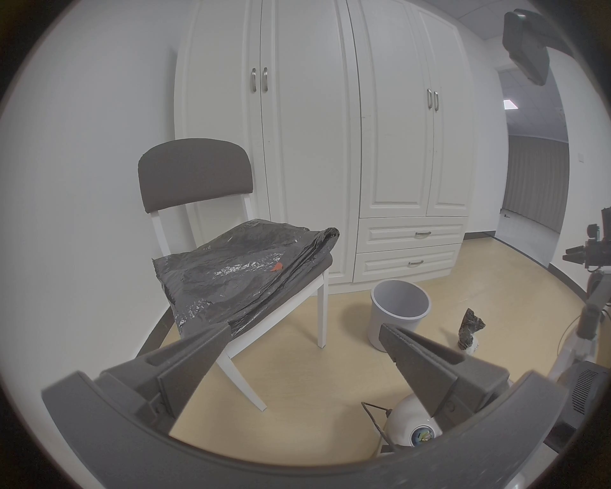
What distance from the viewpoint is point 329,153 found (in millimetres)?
612

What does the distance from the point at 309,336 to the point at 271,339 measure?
16.9cm

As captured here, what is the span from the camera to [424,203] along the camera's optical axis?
72.3 cm

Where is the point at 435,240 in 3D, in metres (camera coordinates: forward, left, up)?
(0.817, -0.772, 0.028)

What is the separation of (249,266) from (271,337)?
1.688 feet

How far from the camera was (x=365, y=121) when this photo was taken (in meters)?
0.561

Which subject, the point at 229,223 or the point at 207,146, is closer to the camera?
the point at 207,146

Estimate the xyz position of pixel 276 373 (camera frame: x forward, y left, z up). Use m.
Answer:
(0.520, 0.108, -0.482)

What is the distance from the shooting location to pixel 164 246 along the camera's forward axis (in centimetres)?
40.9

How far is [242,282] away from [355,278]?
720 mm

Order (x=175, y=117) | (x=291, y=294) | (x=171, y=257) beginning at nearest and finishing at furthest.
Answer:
(x=291, y=294) < (x=171, y=257) < (x=175, y=117)

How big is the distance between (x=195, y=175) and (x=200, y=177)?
0.57 inches

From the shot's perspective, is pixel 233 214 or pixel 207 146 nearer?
pixel 207 146

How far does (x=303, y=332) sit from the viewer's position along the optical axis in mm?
698

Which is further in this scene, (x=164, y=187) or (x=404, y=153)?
(x=404, y=153)

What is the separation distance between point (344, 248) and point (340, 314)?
1.098 ft

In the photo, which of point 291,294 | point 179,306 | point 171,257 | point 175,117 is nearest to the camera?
point 179,306

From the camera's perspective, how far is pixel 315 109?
53.6cm

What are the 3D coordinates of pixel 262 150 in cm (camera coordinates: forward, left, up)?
(59.1, 16.8, 37.6)

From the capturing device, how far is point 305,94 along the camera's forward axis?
1.658ft

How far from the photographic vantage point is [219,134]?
21.43 inches

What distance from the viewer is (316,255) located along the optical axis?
360 millimetres

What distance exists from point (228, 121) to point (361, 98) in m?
0.551
